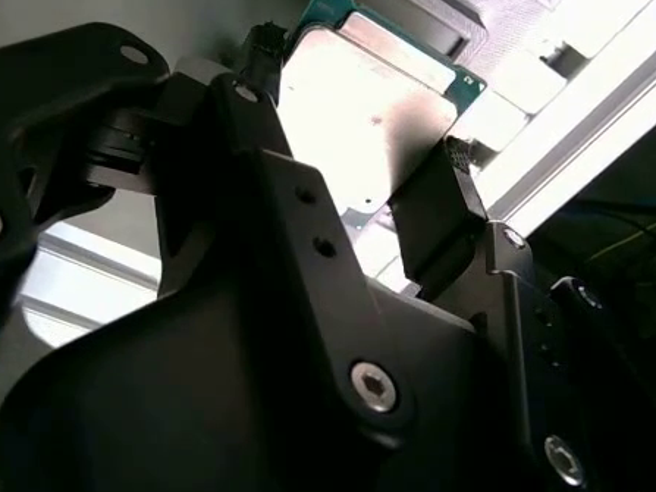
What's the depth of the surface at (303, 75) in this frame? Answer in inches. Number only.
6
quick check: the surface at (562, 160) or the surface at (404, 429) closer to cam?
surface at (404, 429)
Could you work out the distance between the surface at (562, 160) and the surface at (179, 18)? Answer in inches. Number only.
5
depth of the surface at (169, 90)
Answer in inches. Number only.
5
